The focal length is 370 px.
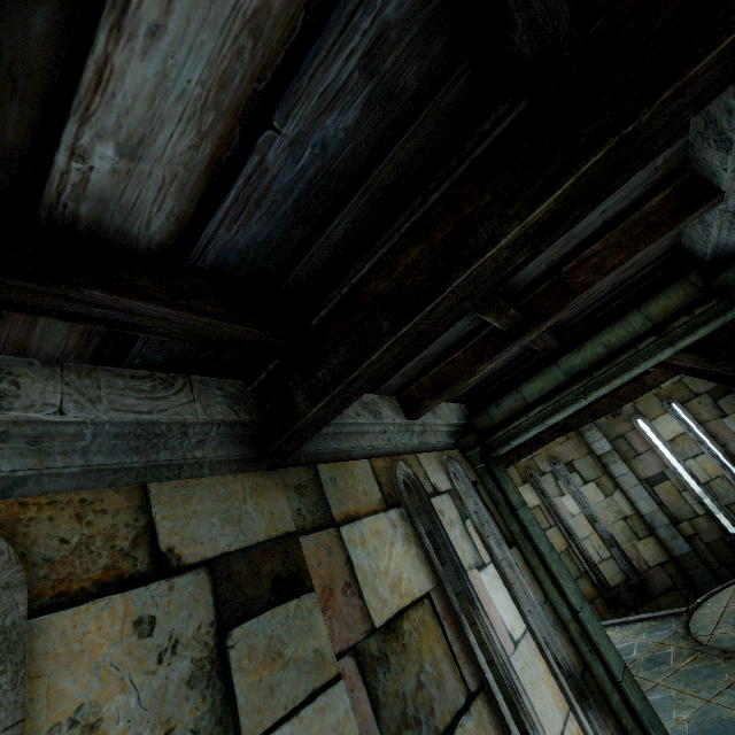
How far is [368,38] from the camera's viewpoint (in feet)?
3.89

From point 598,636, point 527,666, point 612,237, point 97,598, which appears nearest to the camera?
point 97,598

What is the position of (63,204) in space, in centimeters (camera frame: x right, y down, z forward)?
(-101, -54, 122)

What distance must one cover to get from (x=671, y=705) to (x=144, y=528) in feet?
23.5

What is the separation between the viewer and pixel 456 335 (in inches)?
128

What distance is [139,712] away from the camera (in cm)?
134

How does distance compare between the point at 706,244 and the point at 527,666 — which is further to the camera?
the point at 706,244

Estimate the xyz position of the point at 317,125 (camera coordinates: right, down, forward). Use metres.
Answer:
(-0.18, -0.88, 1.34)

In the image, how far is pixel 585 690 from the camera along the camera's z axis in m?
3.22

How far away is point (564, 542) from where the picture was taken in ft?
33.3

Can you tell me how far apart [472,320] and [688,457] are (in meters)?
10.9

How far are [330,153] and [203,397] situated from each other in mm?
1493

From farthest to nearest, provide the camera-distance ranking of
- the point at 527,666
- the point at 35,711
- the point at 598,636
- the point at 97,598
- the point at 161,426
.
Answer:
the point at 598,636 > the point at 527,666 > the point at 161,426 > the point at 97,598 > the point at 35,711

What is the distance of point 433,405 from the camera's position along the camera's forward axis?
3666mm

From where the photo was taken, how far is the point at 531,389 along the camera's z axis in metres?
4.37

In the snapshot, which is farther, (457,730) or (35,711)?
(457,730)

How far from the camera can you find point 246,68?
1.12 m

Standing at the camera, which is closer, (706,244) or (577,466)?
(706,244)

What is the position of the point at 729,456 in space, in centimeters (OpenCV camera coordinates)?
(937, 230, 950)

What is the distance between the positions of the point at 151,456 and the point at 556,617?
4097 millimetres

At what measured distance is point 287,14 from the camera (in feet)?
3.47

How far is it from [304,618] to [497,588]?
2.14 m

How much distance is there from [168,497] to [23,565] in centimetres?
57
